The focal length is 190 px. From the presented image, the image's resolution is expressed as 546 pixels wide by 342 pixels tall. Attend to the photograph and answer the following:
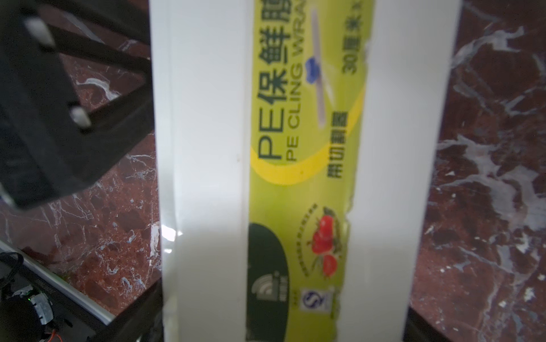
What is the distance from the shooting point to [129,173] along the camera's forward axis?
199mm

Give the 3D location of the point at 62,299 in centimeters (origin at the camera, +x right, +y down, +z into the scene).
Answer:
(-25.4, 14.7, 23.8)

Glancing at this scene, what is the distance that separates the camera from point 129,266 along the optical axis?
0.212 meters

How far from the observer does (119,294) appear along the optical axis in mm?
221

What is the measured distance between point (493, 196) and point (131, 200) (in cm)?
29.8

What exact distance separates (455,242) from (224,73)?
0.573 feet

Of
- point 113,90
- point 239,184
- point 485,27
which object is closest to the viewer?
point 239,184

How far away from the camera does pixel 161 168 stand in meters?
0.058

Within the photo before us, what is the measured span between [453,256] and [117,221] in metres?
0.302

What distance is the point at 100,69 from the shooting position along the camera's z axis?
19.5cm

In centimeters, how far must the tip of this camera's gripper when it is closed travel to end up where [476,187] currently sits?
14.1

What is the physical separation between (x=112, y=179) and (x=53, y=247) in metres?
0.140

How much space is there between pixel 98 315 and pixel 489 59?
0.421 meters

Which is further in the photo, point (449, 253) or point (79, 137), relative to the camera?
point (449, 253)

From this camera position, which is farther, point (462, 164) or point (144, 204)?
point (144, 204)

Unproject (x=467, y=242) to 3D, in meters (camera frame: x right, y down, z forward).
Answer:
(0.135, 0.044, 0.129)

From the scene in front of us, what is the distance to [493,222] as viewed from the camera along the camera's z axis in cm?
12.4

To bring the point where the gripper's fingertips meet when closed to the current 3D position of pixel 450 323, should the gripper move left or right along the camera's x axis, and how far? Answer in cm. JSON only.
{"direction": "right", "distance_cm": 12.6}

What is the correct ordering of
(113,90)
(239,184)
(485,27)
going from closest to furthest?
(239,184) → (485,27) → (113,90)

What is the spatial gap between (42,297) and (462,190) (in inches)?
17.46

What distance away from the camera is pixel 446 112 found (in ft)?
0.408

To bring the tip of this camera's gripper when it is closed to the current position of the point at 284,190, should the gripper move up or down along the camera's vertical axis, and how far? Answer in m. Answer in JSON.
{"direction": "up", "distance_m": 0.046}

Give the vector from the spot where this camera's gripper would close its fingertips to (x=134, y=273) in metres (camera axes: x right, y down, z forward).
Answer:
(-0.151, 0.053, 0.117)

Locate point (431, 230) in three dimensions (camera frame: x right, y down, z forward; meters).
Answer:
(0.115, 0.038, 0.133)

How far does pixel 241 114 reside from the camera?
0.053 metres

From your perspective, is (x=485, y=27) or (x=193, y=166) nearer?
(x=193, y=166)

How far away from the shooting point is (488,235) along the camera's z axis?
0.411ft
